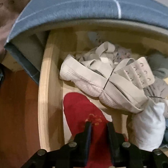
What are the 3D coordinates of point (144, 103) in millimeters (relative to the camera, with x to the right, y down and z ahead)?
(82, 25, 122)

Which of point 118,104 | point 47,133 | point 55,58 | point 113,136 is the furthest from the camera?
point 55,58

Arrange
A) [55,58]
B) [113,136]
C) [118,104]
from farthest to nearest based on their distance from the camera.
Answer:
[55,58], [118,104], [113,136]

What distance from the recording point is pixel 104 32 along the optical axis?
238mm

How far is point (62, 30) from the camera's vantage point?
202 millimetres

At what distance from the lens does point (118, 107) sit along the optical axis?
0.491 ft

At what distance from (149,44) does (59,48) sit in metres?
0.23

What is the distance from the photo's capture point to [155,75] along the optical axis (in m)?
0.18

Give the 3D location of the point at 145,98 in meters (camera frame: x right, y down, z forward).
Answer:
(0.084, 0.018, 0.123)

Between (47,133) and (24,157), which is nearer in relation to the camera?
(47,133)

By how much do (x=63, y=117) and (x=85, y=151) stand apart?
0.13 m

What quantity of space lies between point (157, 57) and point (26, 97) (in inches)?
23.91

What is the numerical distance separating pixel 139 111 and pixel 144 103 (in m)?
0.01

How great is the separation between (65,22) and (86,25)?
0.02 meters

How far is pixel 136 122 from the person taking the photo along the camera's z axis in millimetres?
129

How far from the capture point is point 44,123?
121mm

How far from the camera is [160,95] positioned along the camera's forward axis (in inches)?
6.05

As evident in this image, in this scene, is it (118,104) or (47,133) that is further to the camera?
(118,104)

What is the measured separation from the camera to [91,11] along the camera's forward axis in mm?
82

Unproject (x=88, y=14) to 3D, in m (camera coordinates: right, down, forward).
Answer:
(0.001, -0.066, 0.083)

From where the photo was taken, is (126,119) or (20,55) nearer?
(20,55)

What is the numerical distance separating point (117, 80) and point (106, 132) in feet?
0.24

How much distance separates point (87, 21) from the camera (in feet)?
0.29
